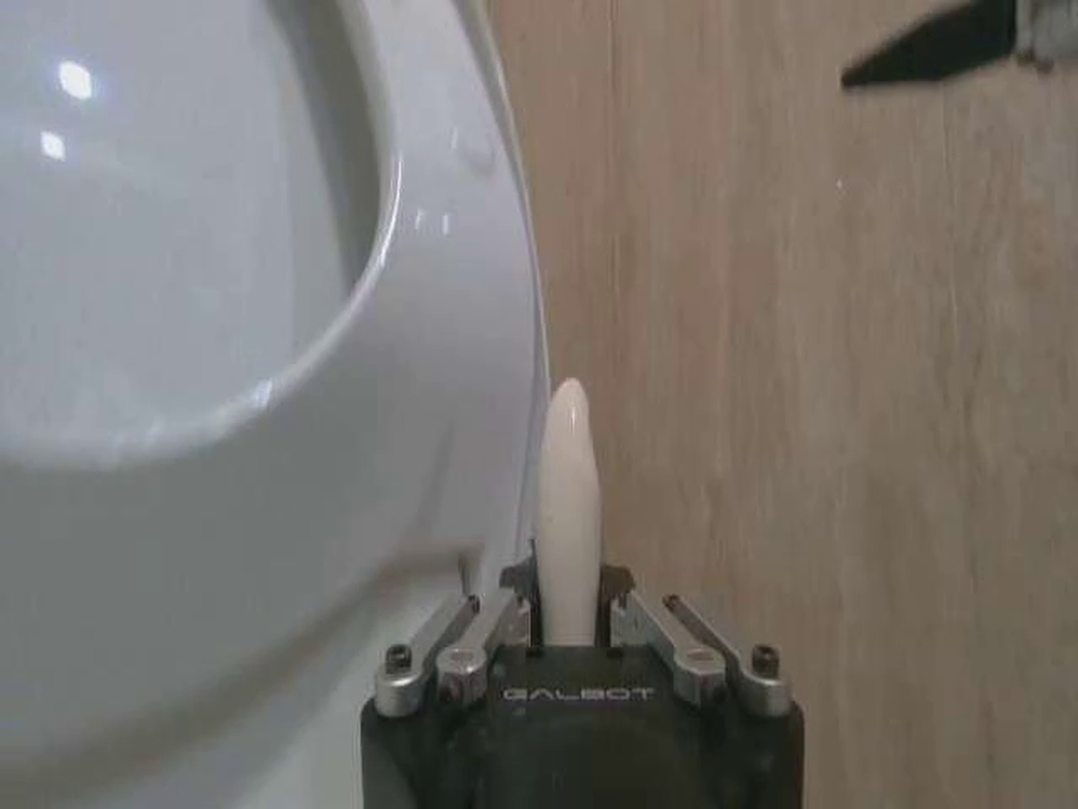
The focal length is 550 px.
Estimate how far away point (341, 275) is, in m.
0.270
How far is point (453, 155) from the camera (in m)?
0.261
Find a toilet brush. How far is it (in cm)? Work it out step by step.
Position in the image: (566, 506)
Edge pixels: (536, 511), (601, 514)
Apparent size = √((601 - 536)² + (514 - 511)²) = 65 px
Actual size ≈ 2.1 cm
Distance from the camera = focal length × actual size / apparent size = 550 × 2.1 / 65 = 17.8 cm
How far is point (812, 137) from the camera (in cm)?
51.0
